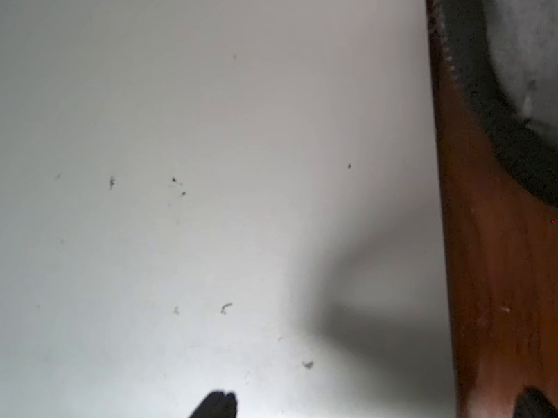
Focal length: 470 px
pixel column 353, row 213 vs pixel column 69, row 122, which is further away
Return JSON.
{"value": "pixel column 69, row 122"}
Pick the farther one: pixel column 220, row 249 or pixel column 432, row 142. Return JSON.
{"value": "pixel column 220, row 249"}
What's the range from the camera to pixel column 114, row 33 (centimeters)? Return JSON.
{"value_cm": 14.7}
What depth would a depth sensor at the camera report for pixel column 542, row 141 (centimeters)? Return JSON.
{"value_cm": 8.8}
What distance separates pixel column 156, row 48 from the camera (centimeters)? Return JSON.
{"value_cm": 14.0}
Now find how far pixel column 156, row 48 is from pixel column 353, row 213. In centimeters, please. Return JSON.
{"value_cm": 7.2}
